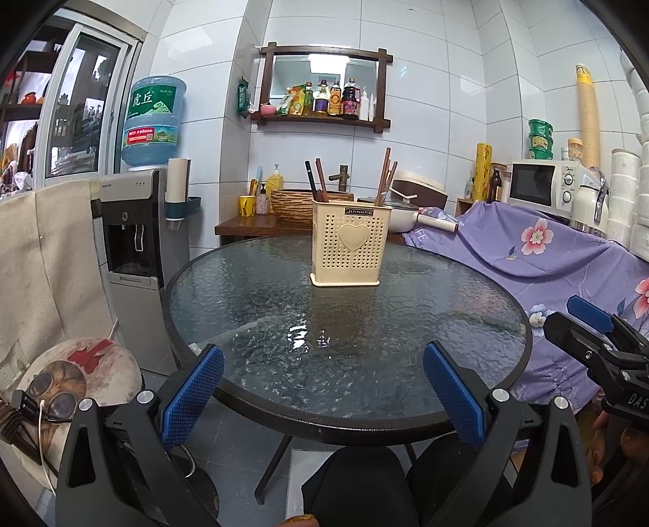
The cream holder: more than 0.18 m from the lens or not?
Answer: yes
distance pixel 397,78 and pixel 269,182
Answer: 1.012 m
